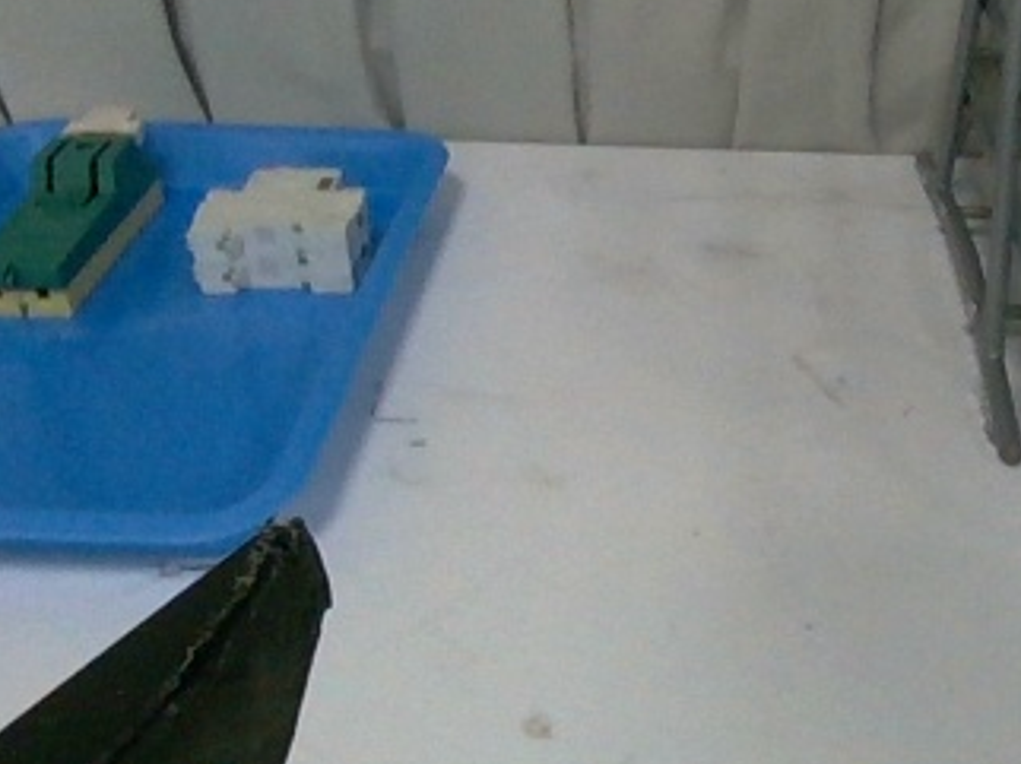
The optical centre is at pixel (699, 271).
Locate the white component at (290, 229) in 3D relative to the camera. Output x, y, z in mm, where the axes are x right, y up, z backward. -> (-199, 21, -615)
